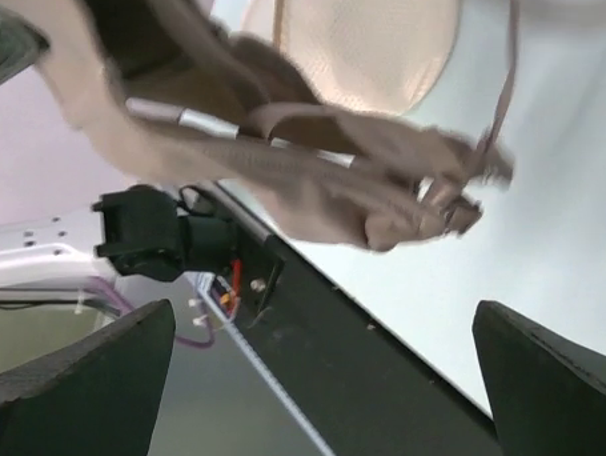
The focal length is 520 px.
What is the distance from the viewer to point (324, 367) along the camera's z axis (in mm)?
476

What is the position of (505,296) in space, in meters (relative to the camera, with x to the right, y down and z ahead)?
(0.139, 0.047, 0.351)

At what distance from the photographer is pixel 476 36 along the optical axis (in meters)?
0.389

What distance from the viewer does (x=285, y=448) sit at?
0.508 metres

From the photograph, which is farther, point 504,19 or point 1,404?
point 504,19

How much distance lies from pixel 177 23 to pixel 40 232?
1.419 ft

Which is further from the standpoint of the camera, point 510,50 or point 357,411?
point 357,411

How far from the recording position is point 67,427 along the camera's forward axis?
8.8cm

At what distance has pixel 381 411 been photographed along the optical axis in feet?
1.377

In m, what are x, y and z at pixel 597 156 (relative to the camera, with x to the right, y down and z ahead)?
(0.181, -0.044, 0.313)

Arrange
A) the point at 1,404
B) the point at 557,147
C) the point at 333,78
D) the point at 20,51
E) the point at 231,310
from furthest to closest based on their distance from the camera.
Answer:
the point at 231,310
the point at 333,78
the point at 557,147
the point at 20,51
the point at 1,404

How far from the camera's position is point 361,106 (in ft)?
1.525

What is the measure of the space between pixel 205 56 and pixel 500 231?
0.277m

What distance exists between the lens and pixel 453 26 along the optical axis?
40.1 centimetres

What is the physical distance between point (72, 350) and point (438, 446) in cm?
33.7

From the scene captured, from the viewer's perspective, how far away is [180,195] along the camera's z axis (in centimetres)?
67.5

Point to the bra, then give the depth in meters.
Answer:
(296, 164), 0.156 meters

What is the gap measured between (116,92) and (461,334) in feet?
1.029
